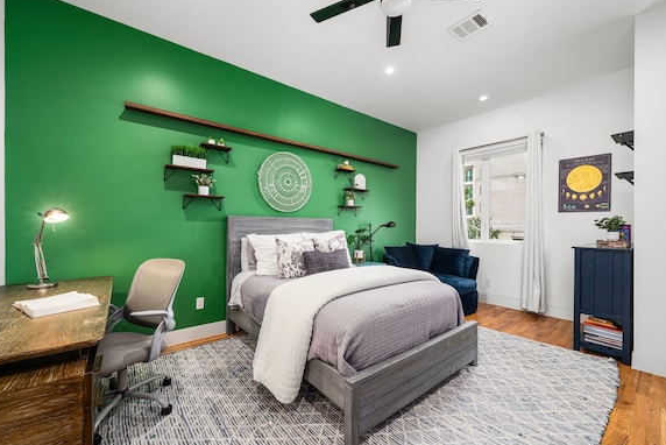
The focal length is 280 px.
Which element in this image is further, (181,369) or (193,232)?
(193,232)

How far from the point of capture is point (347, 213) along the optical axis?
14.0 ft

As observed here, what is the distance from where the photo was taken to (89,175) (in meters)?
2.43

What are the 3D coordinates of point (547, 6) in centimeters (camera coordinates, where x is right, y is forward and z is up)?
(170, 224, 170)

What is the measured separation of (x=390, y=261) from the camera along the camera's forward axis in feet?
13.8

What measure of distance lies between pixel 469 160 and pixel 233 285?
159 inches

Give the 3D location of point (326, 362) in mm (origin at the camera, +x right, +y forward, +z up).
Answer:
(-37, 1664, -833)

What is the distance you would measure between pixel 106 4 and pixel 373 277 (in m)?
3.10

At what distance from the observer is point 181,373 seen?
225 centimetres

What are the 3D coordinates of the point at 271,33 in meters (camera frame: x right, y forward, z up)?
(-0.57, 2.67, 1.75)

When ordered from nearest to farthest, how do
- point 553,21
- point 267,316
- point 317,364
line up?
1. point 317,364
2. point 267,316
3. point 553,21

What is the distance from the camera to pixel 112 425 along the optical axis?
66.0 inches

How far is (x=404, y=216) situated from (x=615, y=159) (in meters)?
2.77

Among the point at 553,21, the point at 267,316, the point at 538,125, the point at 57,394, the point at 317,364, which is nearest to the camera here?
the point at 57,394

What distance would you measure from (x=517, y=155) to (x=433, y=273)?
7.00 ft

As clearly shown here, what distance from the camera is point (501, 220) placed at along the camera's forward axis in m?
4.29

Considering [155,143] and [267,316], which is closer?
[267,316]

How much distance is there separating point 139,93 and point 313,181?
204 cm

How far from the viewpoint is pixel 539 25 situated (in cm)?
244

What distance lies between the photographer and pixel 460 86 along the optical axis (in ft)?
11.7

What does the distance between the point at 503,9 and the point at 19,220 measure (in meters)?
4.11

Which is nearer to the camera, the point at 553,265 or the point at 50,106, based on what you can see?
the point at 50,106

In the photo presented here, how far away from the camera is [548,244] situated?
370 cm
